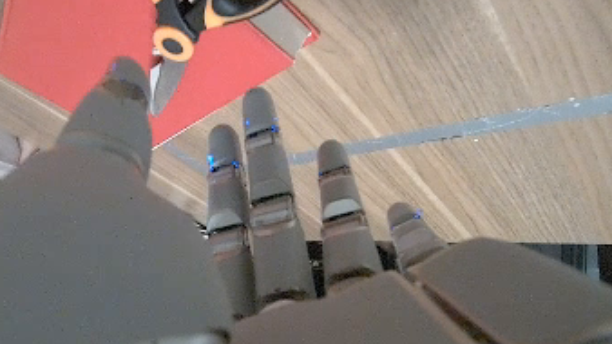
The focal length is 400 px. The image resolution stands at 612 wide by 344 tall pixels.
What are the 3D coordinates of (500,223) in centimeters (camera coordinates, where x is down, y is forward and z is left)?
(5.1, 46.0, -19.3)

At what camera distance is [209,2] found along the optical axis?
0.20m

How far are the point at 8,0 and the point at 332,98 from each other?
240mm

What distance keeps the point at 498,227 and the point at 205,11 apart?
38.5 cm

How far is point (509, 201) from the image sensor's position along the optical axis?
16.35 inches

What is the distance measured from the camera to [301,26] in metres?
0.26

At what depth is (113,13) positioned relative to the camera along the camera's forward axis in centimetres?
24.0

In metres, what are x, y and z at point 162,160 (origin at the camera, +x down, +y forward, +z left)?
(-0.015, 0.509, 0.192)

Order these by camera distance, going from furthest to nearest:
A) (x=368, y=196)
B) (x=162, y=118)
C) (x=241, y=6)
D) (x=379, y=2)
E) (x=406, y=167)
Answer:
(x=368, y=196) > (x=406, y=167) > (x=162, y=118) > (x=379, y=2) > (x=241, y=6)

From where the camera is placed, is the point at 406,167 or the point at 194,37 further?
the point at 406,167

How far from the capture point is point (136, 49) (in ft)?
0.86

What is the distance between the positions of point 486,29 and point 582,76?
65 millimetres

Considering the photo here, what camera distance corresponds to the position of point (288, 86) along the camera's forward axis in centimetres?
32.7

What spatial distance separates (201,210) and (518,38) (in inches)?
20.32

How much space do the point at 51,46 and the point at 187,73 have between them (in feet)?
0.36

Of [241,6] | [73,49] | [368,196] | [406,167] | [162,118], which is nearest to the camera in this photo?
[241,6]

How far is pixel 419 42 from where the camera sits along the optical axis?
270 millimetres

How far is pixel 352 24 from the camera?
26.5 centimetres

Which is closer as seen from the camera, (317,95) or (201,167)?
(317,95)

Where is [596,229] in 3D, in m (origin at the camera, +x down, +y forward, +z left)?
(0.051, 0.429, -0.259)

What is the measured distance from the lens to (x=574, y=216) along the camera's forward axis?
0.41 m

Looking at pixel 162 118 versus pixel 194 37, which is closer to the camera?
pixel 194 37

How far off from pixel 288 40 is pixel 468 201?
267 millimetres
